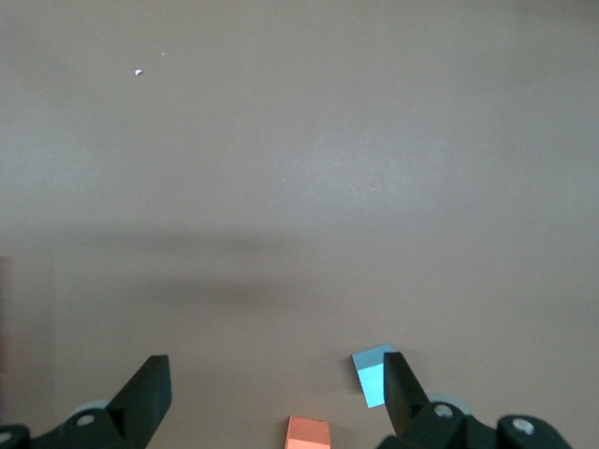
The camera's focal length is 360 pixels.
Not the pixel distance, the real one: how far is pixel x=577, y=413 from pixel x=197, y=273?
65 centimetres
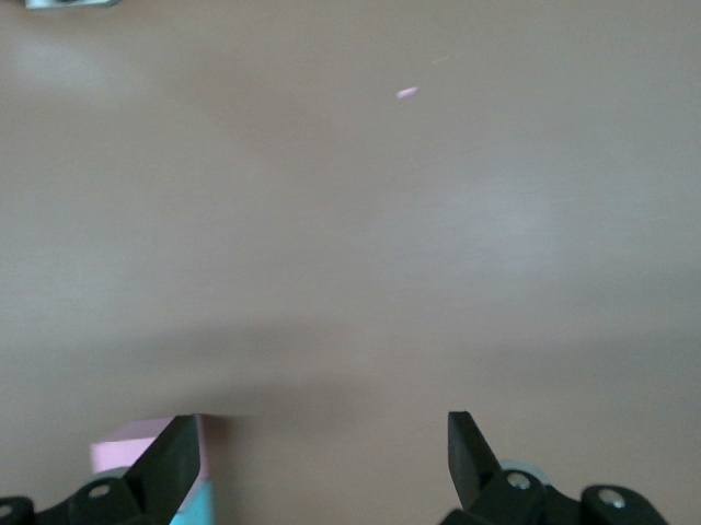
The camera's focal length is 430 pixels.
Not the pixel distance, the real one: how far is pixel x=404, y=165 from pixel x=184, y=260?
23 centimetres
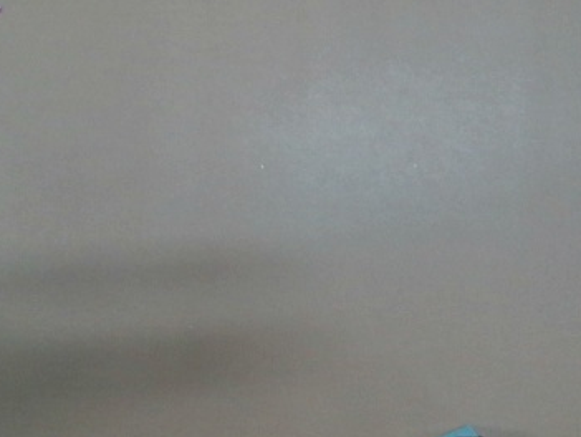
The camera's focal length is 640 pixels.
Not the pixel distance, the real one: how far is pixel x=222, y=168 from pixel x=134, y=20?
15 centimetres
